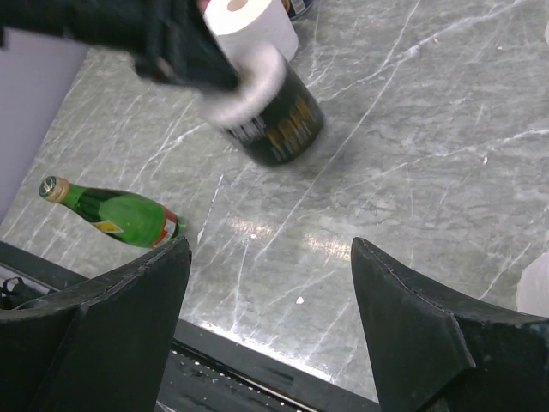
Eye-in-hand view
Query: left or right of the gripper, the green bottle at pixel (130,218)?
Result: Left.
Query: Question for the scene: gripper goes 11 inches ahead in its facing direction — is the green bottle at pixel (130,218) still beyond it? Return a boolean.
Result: False
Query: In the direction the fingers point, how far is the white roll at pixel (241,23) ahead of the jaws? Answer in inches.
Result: 16 inches.
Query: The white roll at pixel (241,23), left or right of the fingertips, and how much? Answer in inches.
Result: Left: 2 inches.
